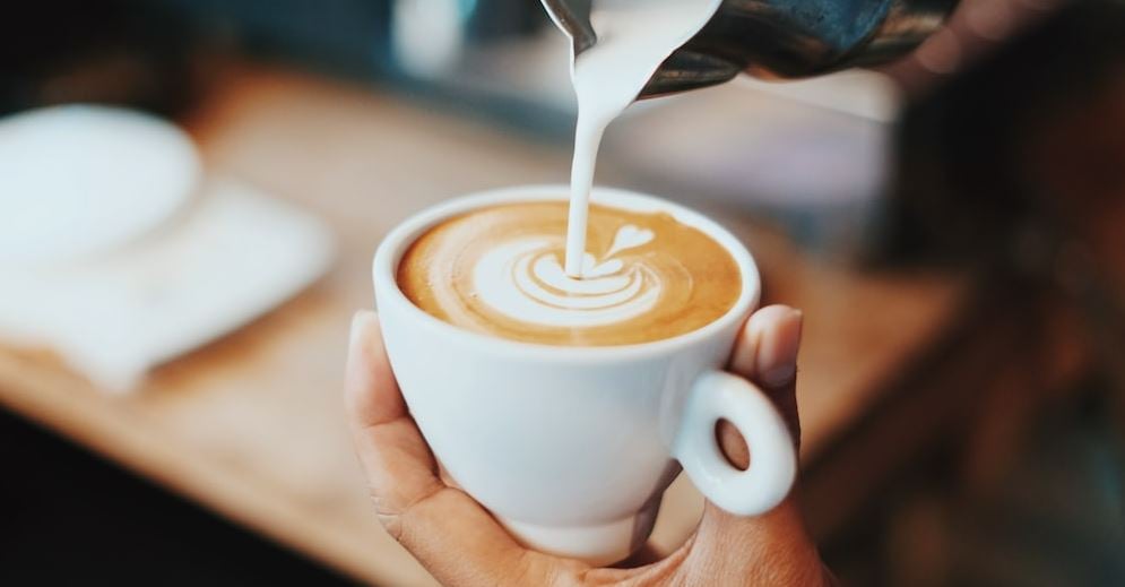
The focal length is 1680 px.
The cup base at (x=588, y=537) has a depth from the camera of 0.424 m.
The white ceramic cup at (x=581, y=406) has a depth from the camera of 0.382 m.
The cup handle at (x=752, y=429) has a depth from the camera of 0.370 m.
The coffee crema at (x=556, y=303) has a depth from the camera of 0.415 m.
